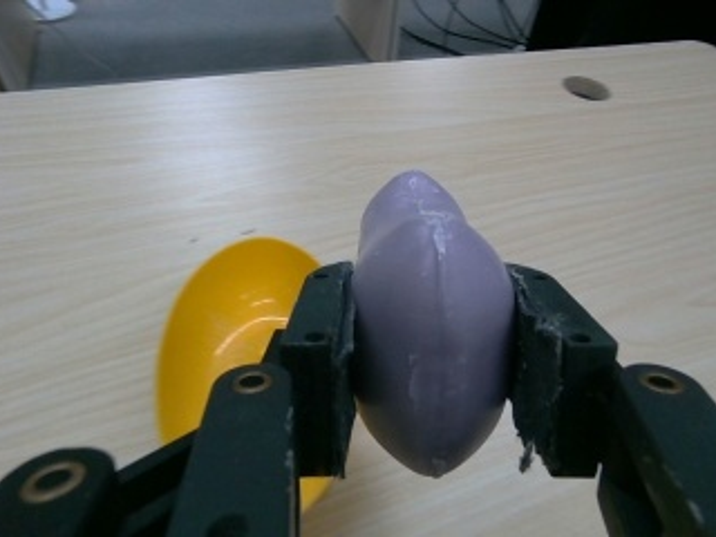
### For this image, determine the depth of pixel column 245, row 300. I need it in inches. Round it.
9 in.

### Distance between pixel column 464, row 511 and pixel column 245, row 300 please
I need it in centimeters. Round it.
14 cm.

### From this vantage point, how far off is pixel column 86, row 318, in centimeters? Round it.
27 cm.

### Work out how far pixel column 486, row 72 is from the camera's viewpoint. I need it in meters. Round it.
0.50 m.

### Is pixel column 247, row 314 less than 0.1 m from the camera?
No.

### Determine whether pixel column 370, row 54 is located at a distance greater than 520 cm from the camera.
No.

